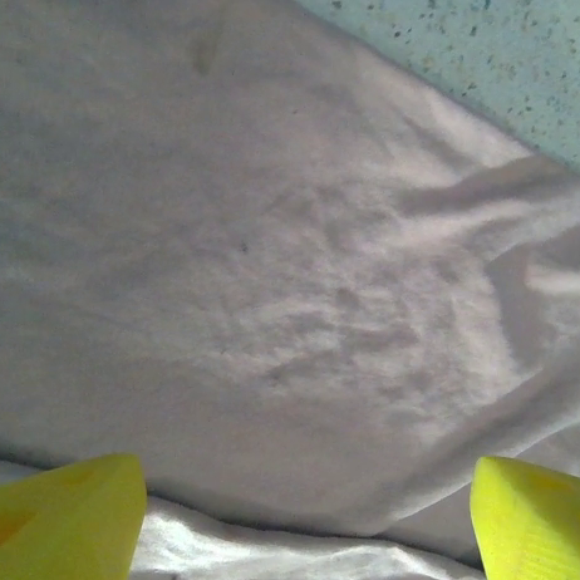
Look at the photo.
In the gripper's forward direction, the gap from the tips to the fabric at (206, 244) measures 8.4 centimeters.
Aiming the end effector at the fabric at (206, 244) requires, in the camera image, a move up.
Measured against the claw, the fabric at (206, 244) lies left.
